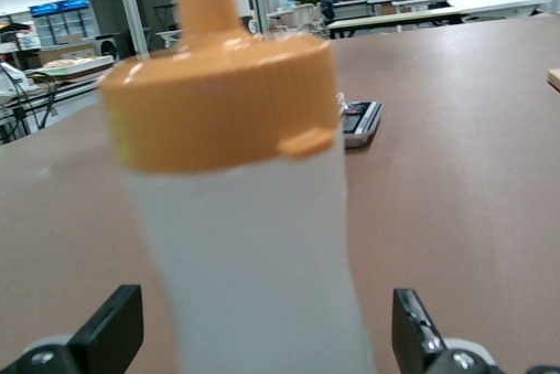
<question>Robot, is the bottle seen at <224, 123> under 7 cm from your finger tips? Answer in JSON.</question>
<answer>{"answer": false}</answer>
